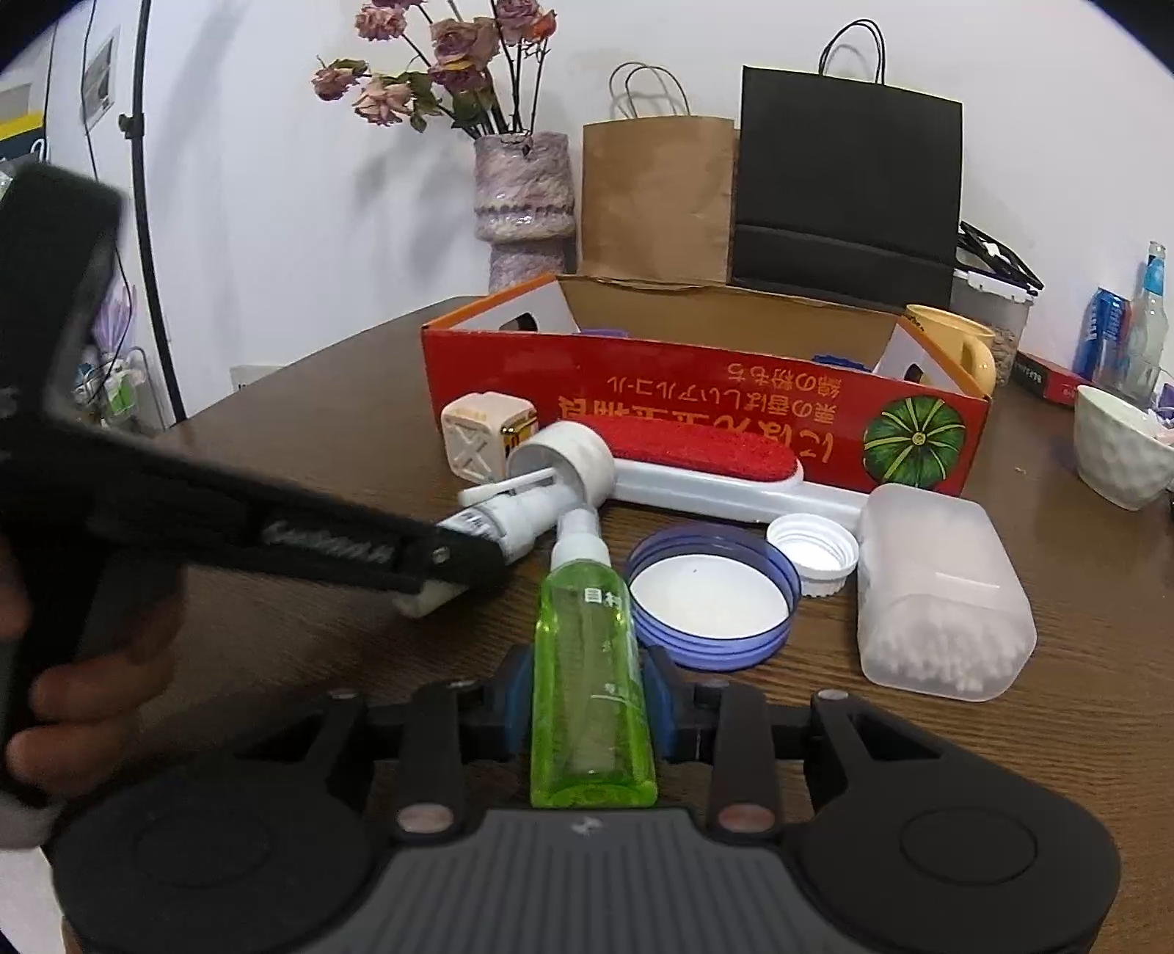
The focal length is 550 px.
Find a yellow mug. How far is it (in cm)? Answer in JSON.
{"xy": [963, 339], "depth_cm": 37.5}
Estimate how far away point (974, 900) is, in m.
0.035
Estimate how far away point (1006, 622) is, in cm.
14.2
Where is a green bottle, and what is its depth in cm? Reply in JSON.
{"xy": [588, 740], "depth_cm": 10.4}
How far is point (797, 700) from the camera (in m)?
0.168
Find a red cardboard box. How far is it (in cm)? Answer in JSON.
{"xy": [715, 356], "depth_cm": 25.8}
